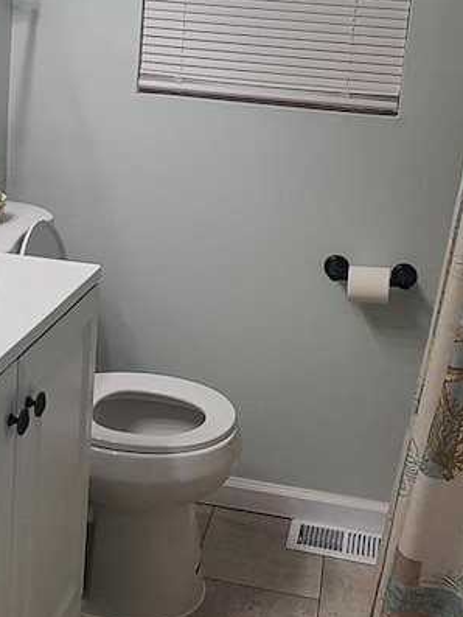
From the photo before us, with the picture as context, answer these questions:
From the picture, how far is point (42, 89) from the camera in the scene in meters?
2.36

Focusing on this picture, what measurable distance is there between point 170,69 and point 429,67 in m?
0.69

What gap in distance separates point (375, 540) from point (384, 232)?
2.87 ft

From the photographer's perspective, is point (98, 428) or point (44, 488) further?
point (98, 428)

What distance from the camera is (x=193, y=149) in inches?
92.3

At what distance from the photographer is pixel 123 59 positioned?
230cm

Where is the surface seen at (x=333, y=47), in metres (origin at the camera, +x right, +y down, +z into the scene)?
(0.27, -0.69, 2.22)

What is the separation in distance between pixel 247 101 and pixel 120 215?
490 mm

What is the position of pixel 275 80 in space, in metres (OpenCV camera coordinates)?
(0.12, -0.62, 2.26)

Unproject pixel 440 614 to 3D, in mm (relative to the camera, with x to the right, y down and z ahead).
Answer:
(367, 531, 1631)

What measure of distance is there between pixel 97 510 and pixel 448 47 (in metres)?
1.44

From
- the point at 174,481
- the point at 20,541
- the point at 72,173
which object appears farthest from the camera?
the point at 72,173

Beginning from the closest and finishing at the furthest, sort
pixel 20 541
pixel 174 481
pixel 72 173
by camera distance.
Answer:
pixel 20 541 < pixel 174 481 < pixel 72 173

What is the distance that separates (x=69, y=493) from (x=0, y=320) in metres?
0.46

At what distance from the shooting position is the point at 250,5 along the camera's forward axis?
7.26 feet

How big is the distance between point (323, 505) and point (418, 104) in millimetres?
1164

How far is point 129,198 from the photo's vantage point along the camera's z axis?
242 centimetres

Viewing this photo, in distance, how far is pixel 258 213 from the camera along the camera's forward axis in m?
2.37

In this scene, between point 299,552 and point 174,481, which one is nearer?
point 174,481

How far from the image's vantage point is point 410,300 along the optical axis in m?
2.38

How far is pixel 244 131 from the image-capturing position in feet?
7.55

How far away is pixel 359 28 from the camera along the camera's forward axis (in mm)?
2189
